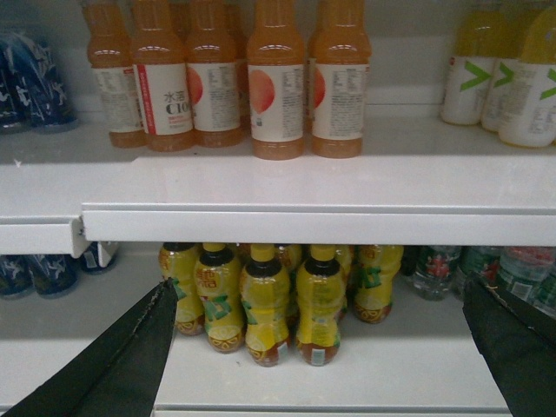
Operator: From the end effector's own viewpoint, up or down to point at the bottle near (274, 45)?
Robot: up
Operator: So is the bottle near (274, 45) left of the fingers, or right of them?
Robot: left
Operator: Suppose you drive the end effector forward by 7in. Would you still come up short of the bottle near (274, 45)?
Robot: yes
